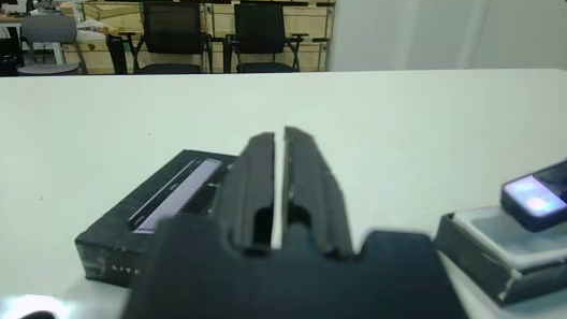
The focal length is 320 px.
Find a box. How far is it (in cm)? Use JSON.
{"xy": [114, 245], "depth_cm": 14.5}
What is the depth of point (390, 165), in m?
0.278
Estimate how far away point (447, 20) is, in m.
2.679
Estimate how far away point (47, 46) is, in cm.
240.1
